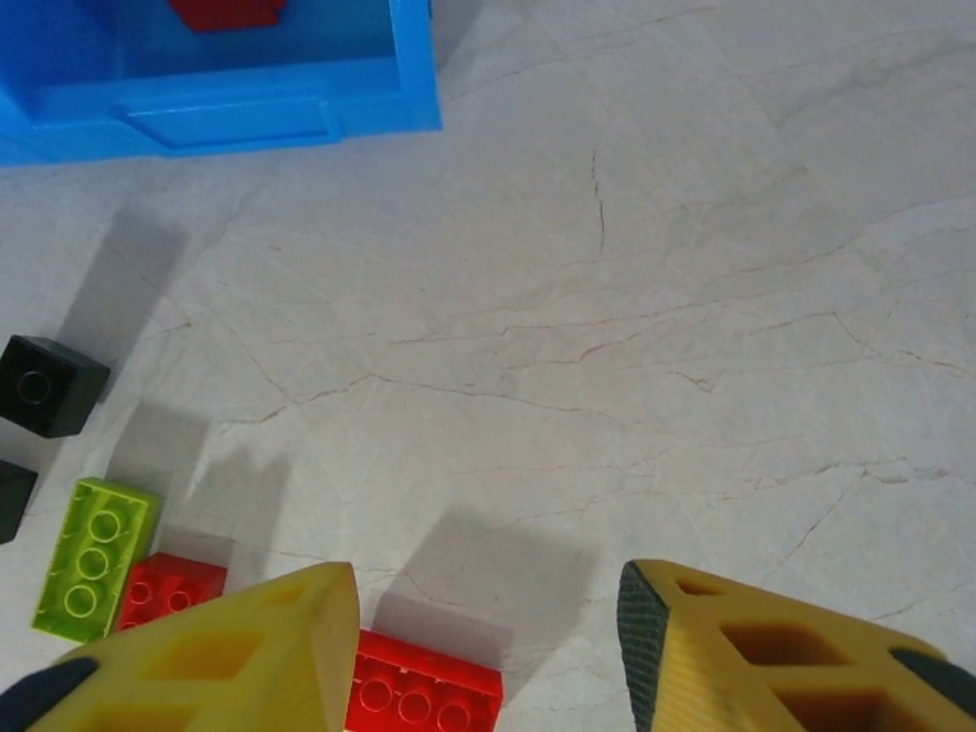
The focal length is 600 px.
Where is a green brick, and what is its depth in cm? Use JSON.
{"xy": [110, 522], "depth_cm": 24.9}
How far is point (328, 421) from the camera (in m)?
0.26
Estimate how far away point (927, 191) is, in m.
0.26
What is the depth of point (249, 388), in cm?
25.8
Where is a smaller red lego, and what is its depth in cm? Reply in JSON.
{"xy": [168, 583], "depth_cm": 23.7}
